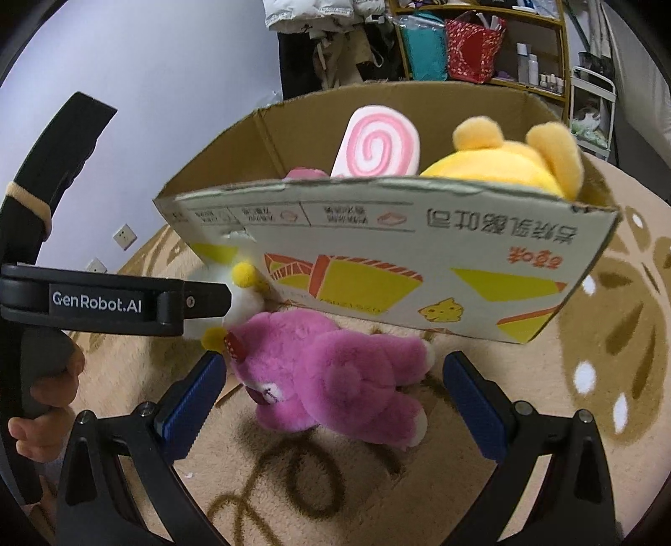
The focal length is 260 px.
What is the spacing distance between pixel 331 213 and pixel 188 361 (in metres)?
0.177

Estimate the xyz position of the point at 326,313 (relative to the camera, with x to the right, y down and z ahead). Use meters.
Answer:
(-0.006, 0.025, 0.186)

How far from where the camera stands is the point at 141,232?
91.0 cm

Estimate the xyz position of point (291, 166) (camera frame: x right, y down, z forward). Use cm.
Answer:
(-4.7, -12.1, 26.0)

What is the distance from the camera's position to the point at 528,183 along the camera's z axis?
0.234 ft

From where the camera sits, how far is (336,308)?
0.565 ft

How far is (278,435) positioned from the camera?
13.8cm

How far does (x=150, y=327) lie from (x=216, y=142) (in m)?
0.183

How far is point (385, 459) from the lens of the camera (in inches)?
4.56

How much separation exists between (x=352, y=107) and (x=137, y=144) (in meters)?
1.079

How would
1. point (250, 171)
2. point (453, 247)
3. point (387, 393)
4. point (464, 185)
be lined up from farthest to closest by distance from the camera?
point (250, 171)
point (387, 393)
point (453, 247)
point (464, 185)

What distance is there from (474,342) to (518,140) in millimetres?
159

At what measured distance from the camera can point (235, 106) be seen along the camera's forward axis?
947 millimetres

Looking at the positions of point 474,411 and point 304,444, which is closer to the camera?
point 474,411

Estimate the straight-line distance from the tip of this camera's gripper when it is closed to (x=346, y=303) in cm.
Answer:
3.9

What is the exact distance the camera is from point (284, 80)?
87.7 centimetres

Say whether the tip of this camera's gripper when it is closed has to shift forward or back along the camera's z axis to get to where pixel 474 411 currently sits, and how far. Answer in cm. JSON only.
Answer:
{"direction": "back", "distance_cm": 5.5}

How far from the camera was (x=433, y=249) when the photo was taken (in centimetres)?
9.6

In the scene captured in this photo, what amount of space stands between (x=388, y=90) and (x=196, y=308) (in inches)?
7.99

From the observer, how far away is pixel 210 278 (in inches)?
7.67

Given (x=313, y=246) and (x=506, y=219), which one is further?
(x=313, y=246)

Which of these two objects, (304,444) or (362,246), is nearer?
(362,246)

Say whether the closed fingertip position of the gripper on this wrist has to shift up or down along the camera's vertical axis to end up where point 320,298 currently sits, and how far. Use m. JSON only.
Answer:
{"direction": "up", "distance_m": 0.023}

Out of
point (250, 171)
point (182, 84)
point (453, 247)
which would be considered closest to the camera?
point (453, 247)

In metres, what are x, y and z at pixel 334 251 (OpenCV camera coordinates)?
(0.000, -0.012, 0.119)

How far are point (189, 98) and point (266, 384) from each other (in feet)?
3.992

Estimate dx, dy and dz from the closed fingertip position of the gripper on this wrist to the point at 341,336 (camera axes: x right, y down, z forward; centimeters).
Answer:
(0.2, -0.6, 0.5)
